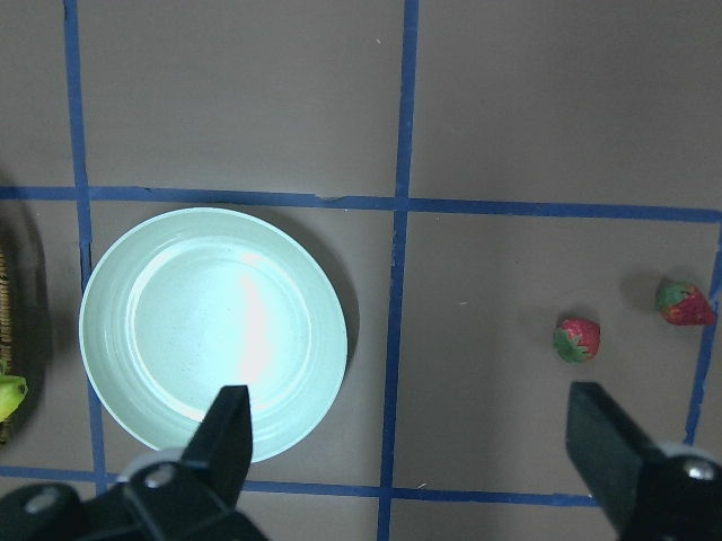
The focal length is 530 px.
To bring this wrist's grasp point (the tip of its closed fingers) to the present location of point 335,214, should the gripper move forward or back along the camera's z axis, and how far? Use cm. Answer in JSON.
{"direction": "forward", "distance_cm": 23.3}

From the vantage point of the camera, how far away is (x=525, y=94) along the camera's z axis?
0.37m

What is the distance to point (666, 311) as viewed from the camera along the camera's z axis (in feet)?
1.25

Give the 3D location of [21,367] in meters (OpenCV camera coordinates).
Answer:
(-0.281, 0.080, 0.425)

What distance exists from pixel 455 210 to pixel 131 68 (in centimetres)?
25.5

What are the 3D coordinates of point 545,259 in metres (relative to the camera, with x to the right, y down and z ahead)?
(0.131, -0.007, 0.395)

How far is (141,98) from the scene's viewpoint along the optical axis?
380 mm

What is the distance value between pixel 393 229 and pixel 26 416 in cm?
33.9

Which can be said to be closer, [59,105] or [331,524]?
[59,105]

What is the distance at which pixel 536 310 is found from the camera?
0.40 metres

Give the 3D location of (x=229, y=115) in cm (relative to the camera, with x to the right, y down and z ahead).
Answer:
(-10.1, -11.1, 38.1)

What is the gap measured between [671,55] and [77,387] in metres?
0.51

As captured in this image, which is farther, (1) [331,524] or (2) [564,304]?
(1) [331,524]

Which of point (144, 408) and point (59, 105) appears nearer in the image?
point (59, 105)

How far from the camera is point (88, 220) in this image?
39.9 centimetres

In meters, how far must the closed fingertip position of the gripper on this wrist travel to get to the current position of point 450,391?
0.27

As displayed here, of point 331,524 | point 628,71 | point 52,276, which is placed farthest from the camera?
point 331,524

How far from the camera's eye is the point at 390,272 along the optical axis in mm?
400

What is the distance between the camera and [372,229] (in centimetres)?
39.4

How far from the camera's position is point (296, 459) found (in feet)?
1.42

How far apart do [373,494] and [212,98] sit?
0.34 metres

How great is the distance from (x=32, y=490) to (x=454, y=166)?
334 millimetres

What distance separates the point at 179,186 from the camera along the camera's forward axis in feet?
1.28

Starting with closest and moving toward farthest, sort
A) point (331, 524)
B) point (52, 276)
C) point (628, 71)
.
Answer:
point (628, 71), point (52, 276), point (331, 524)

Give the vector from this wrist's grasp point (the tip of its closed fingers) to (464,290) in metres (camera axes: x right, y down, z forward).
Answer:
(0.060, -0.022, 0.242)

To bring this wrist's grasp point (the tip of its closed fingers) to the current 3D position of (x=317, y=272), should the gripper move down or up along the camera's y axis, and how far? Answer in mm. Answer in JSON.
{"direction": "up", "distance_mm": 36}

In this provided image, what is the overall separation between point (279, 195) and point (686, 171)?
0.975 ft
